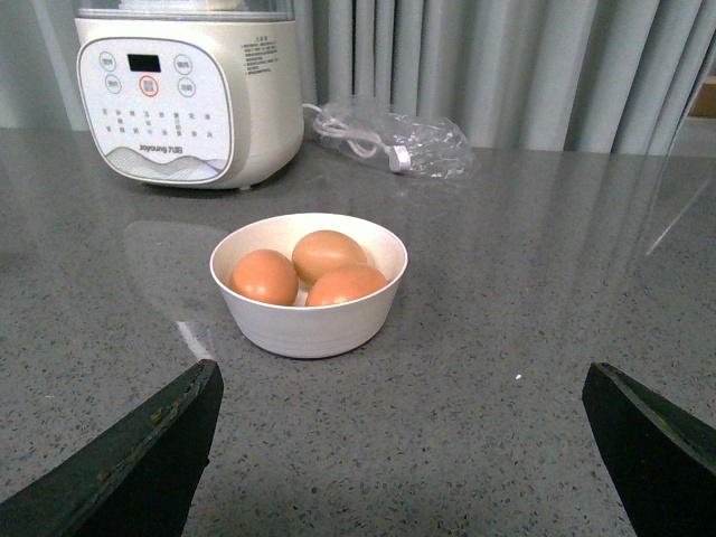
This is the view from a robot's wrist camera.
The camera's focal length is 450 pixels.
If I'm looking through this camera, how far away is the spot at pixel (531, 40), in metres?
Around 0.615 m.
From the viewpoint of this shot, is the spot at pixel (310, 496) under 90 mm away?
no
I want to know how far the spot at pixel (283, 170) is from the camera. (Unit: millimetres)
It's about 550 mm away.
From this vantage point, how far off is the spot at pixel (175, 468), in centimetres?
Close to 8.1 cm.
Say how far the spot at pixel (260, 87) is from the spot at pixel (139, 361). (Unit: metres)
Somewhere around 0.290 m.
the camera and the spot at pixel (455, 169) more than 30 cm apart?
yes
